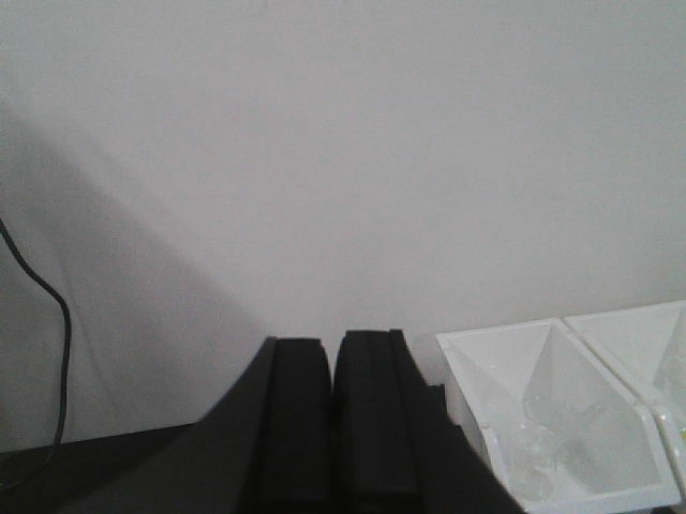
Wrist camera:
The z-distance from the camera to pixel x=385, y=320 is 0.715 m.
Out of pixel x=48, y=134 and pixel x=180, y=350, closest to the camera is pixel x=48, y=134.
The distance from the camera to pixel x=561, y=130 comes out to 0.646 m.
Comparing pixel x=36, y=24 and pixel x=445, y=320, the smaller distance from the camera belongs to pixel x=36, y=24.
The segment joining pixel x=36, y=24 and pixel x=180, y=350 has a length of 0.425 m.
The depth of pixel x=122, y=81 is 0.592 m.
